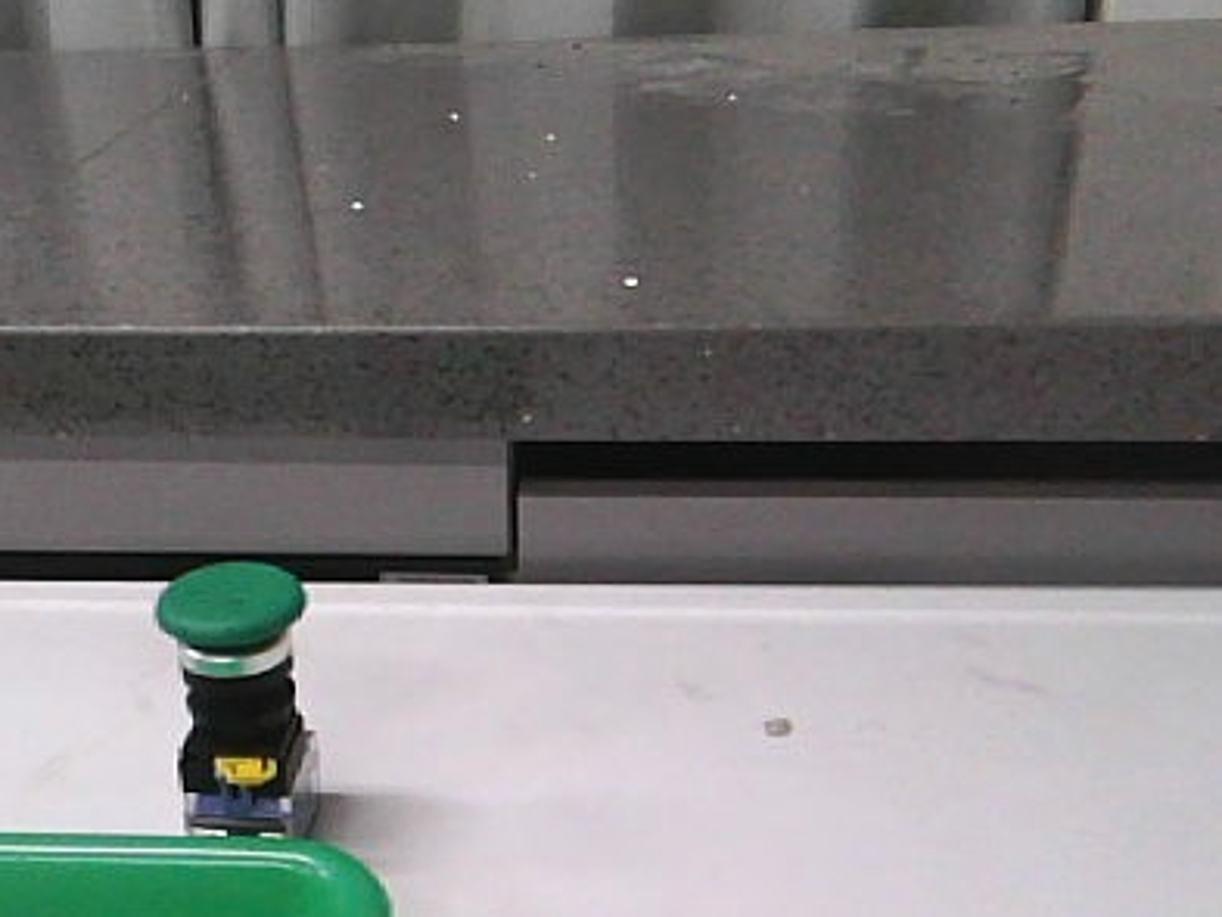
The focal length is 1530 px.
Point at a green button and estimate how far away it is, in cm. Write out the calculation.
Position in the image: (234, 604)
Edges: (157, 607), (303, 607)
Span in the image = 303 - 157 = 146 px
Physical span ≈ 3.6 cm
Depth = focal length * physical span / span in the image = 1530 * 3.6 / 146 = 37.7 cm
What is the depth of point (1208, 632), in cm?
50.5
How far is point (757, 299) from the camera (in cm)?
51.4
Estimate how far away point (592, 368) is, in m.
0.501
